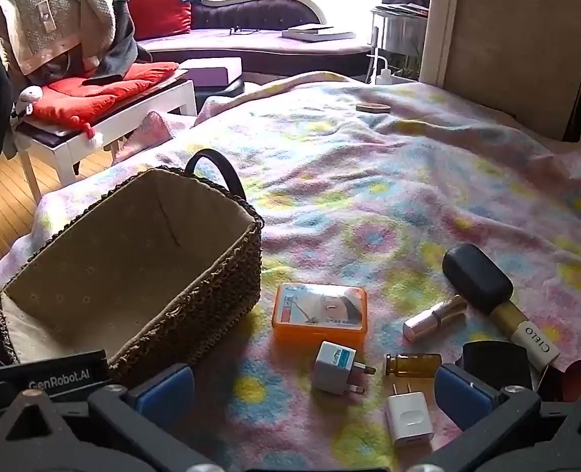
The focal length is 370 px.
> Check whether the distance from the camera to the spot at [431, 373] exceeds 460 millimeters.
No.
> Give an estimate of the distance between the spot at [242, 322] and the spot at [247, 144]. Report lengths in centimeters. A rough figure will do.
Roughly 42 centimeters in a straight line.
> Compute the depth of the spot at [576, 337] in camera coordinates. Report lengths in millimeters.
I'd estimate 303 millimeters.
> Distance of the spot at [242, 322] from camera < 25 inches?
Yes.
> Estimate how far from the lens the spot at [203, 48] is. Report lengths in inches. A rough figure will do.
Around 55 inches.
